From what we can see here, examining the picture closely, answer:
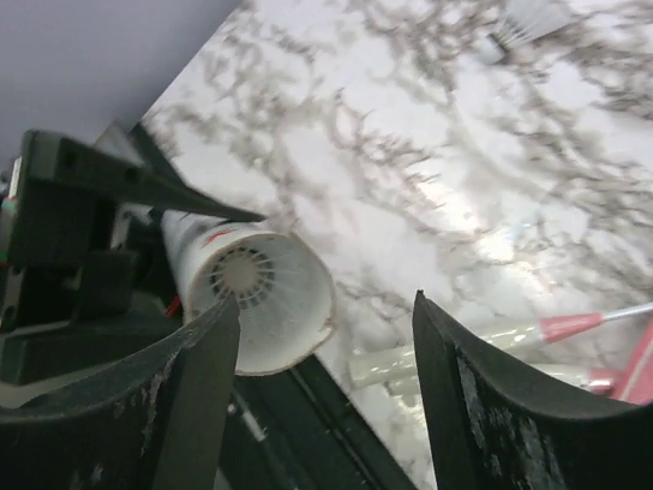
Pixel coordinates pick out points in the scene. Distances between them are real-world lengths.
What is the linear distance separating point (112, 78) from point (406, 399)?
0.592 meters

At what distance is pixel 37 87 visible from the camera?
2.075 feet

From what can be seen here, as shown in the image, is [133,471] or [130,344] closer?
[133,471]

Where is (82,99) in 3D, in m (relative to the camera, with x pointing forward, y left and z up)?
(0.675, 0.345, 0.206)

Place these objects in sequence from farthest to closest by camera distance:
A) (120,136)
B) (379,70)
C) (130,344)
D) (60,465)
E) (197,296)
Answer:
(120,136) > (379,70) > (130,344) > (197,296) > (60,465)

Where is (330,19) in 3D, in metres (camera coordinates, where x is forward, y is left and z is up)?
(0.593, -0.006, 0.284)

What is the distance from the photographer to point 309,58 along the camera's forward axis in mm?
593

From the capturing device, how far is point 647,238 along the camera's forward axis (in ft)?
1.234

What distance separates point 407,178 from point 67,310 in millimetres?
339

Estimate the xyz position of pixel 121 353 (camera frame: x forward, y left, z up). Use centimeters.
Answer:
(24.6, 10.6, -5.6)

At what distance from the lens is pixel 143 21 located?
0.652 meters

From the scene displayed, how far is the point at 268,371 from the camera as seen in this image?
21.8cm

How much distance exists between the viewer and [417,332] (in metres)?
0.140

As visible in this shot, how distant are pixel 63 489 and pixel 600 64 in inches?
20.12

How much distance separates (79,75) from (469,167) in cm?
53.9

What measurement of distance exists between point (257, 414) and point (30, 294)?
0.311 metres

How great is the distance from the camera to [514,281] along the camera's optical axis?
0.416 metres

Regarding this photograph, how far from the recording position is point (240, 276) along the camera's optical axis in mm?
266

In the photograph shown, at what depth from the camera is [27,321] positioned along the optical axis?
0.234 meters

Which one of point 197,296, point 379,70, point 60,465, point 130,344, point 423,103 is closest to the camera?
point 60,465

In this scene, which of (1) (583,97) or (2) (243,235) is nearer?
(2) (243,235)

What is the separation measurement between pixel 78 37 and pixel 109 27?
42mm

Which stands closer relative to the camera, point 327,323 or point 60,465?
point 60,465
